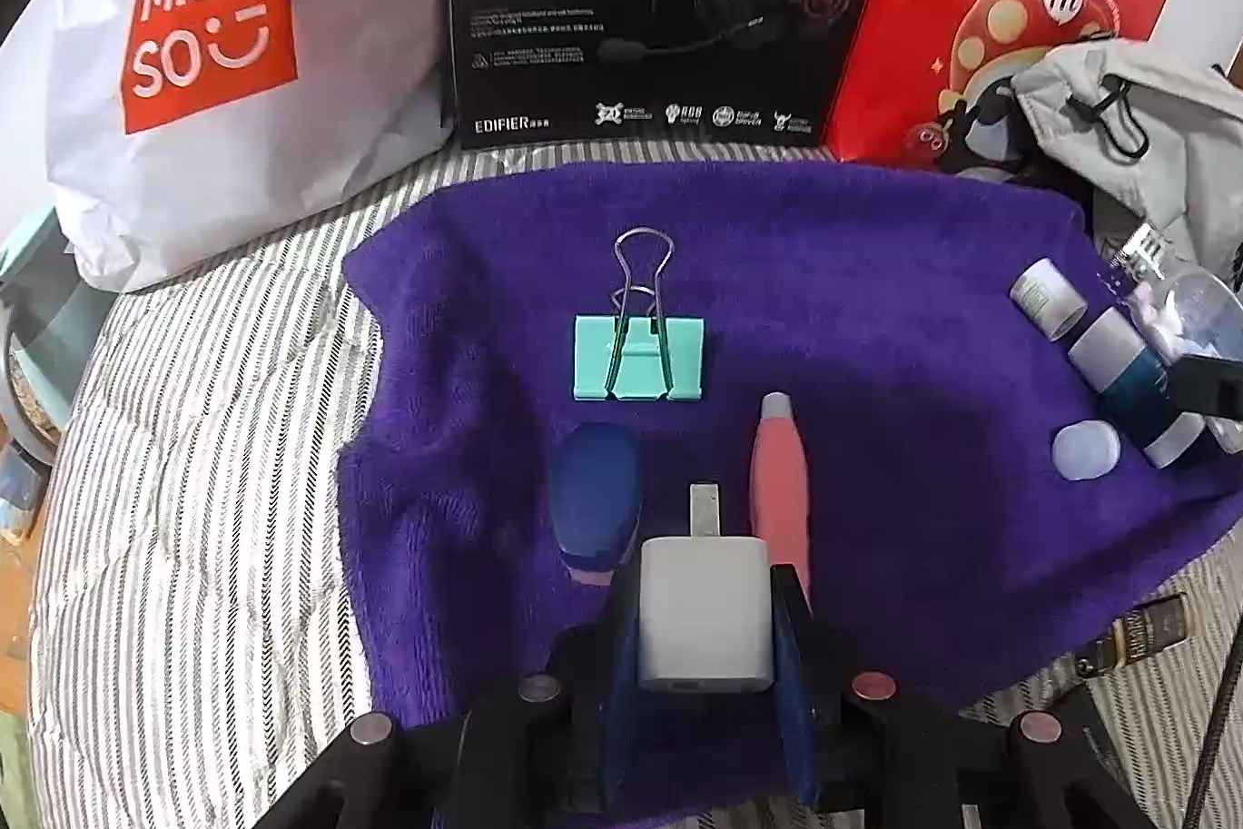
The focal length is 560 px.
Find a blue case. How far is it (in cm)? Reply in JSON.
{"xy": [596, 504], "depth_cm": 12.5}
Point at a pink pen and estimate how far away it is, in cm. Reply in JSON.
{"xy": [784, 486], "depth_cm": 16.0}
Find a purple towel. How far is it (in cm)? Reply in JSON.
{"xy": [894, 316], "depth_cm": 22.4}
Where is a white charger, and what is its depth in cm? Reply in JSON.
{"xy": [704, 612], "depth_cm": 10.0}
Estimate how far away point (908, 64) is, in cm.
24.1
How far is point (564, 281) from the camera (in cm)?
19.8
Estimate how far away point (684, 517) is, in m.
0.163
